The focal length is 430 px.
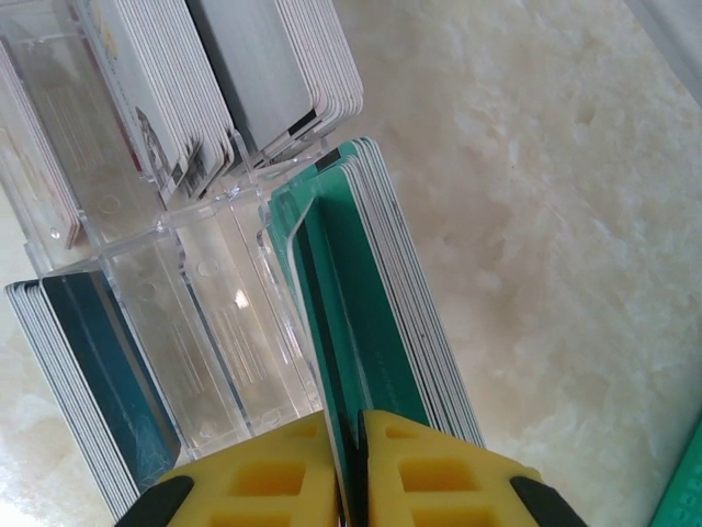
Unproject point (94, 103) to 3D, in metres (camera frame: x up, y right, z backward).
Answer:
(0.072, -0.112, -0.187)

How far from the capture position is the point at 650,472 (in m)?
0.292

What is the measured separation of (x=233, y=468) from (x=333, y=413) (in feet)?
0.058

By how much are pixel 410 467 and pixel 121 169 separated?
0.595 feet

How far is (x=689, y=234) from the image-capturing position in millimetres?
306

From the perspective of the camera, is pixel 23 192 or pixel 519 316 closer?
pixel 23 192

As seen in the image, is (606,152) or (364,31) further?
(606,152)

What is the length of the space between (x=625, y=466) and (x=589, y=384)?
2.57 inches

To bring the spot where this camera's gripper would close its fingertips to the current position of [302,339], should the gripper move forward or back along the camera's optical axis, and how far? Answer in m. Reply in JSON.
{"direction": "forward", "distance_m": 0.123}

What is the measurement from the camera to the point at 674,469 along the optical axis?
0.299 metres

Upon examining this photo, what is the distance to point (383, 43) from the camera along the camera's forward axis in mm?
231

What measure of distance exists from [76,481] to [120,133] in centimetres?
15.2

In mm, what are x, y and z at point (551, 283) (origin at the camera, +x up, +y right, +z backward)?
(-10, 124, -266)

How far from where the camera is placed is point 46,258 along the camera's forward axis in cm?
18.1

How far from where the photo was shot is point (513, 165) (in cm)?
25.7

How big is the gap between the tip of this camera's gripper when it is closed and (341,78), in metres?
0.079

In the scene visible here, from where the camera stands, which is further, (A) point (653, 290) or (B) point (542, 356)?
(A) point (653, 290)

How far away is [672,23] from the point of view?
0.301m

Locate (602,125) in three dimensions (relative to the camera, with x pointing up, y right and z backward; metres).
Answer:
(0.093, 0.165, -0.280)

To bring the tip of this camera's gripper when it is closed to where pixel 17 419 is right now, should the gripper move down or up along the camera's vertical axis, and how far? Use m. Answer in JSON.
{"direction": "down", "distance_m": 0.028}

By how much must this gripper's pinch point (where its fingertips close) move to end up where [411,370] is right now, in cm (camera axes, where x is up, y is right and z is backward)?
(1.0, 1.5, -1.6)

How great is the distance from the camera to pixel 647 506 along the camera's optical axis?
0.290 meters

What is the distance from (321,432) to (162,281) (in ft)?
0.470

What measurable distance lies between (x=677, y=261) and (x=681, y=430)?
0.119m

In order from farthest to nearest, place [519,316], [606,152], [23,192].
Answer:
[606,152], [519,316], [23,192]

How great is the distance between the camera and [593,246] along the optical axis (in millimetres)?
277

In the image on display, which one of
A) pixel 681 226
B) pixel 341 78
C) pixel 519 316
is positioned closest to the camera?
pixel 341 78
